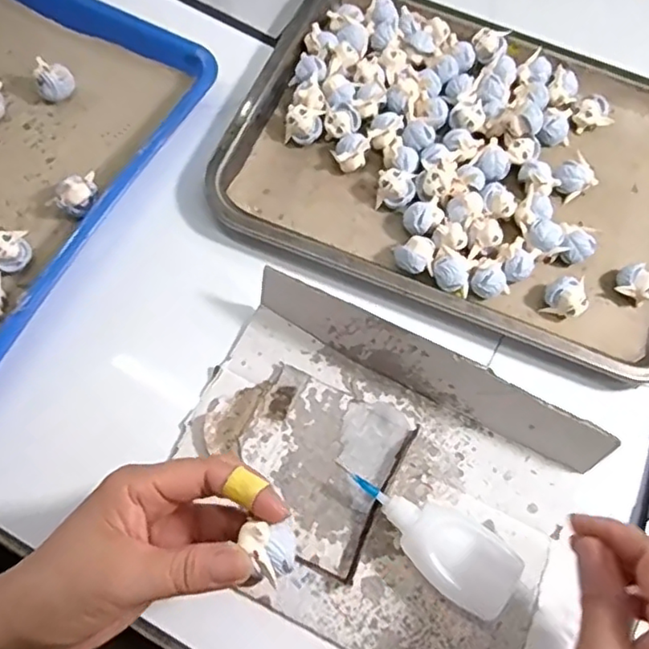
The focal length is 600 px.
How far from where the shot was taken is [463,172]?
1.412 ft

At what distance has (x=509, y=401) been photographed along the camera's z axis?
35.2cm

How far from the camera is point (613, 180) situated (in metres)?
0.459

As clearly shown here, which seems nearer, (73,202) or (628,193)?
(73,202)

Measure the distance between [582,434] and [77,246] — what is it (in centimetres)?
33.6

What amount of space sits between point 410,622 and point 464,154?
313 millimetres

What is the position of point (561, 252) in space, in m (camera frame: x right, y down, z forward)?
(0.164, -0.049, 0.413)

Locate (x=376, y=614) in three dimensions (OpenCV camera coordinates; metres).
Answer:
(0.030, 0.165, 0.338)

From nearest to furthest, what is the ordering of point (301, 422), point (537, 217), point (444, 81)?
point (301, 422), point (537, 217), point (444, 81)

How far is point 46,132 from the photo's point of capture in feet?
1.477

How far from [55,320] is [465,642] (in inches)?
12.45

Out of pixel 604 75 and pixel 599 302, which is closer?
pixel 599 302

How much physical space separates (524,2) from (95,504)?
540mm

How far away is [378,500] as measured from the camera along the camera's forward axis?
34.2 cm

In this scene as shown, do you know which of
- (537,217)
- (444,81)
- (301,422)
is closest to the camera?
(301,422)

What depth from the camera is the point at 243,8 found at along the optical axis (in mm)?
505

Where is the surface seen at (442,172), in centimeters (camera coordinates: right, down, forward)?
(8.3, -10.6, 42.0)

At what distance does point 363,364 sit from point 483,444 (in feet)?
0.298

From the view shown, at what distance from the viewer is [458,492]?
366mm

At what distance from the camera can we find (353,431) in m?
0.373

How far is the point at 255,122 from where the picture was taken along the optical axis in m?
0.445

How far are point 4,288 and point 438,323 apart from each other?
11.38 inches
